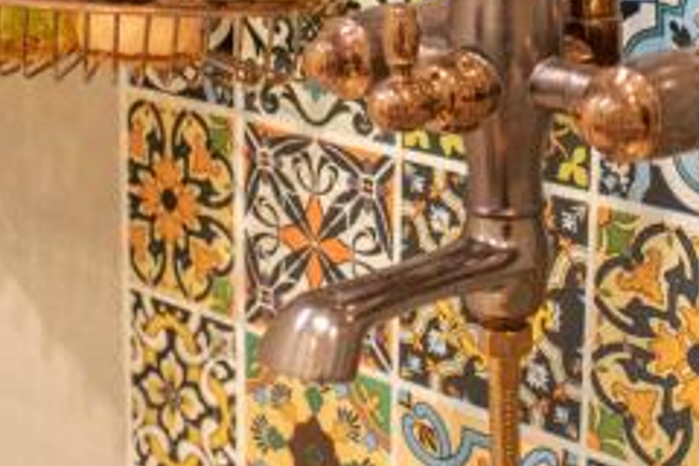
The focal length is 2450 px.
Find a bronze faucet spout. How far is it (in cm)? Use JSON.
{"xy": [377, 301], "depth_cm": 95.5}
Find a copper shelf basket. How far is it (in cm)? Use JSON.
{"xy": [80, 16], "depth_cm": 116.2}
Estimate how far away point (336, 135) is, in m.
1.211
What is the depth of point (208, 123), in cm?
128.7
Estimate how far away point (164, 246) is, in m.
1.332
